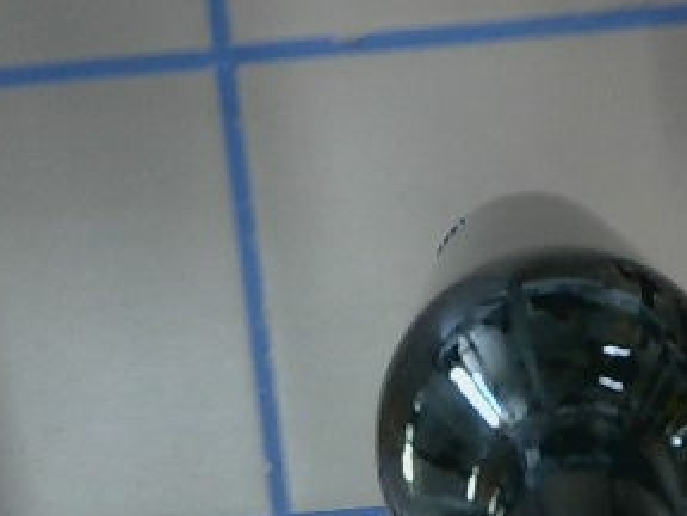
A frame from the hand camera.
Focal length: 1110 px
The spot at pixel (590, 189) — depth? A rough figure will do. Approximately 21 inches
is the camera less than 11 inches away from the spot at pixel (621, 261)
Answer yes or no. Yes
Of the spot at pixel (211, 498) and the spot at pixel (525, 390), which is a longer way from the camera? The spot at pixel (211, 498)
In this picture, how far from the camera is the spot at pixel (101, 144)? A rough figure will do. Approximately 22 inches
Estimate the camera's range to the spot at pixel (671, 15). A rough figure will do. Approximately 20 inches
